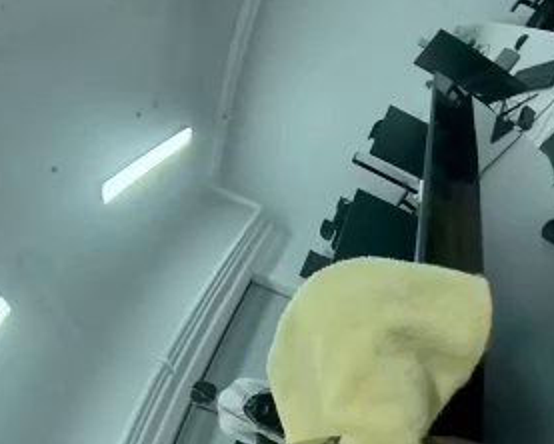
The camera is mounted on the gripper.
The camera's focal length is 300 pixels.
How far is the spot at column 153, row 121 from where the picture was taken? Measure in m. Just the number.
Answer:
3.451
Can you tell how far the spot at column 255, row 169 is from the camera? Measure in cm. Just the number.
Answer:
426.9
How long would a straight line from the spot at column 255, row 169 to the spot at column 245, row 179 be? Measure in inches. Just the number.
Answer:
9.6
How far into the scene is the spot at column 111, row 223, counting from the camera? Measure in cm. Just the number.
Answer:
327.8
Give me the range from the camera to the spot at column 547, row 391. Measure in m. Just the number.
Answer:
0.344
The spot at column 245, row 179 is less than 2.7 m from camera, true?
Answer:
No
